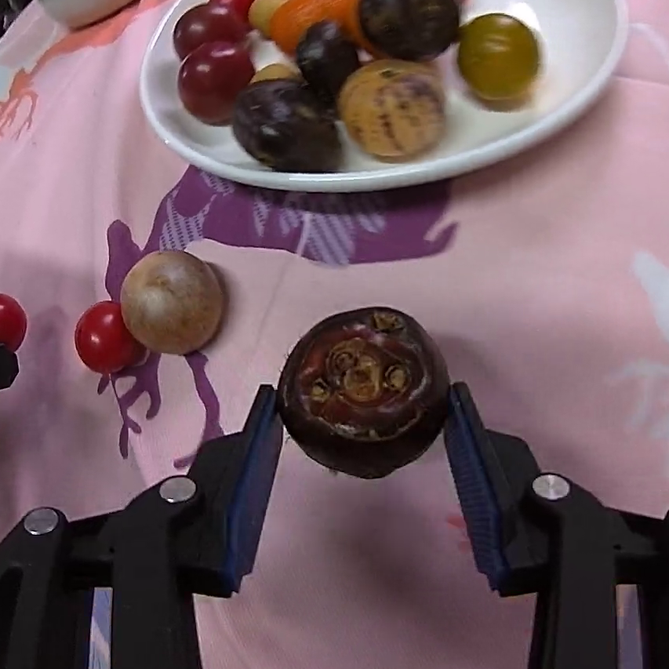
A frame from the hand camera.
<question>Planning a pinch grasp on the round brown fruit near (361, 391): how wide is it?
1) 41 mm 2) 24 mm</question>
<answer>1</answer>
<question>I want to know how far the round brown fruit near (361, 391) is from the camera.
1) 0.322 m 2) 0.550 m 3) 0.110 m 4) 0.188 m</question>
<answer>3</answer>
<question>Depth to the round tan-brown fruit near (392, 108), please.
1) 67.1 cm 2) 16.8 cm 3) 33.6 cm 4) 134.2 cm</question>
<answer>2</answer>
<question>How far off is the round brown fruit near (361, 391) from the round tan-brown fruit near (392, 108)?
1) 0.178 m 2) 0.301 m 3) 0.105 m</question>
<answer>3</answer>
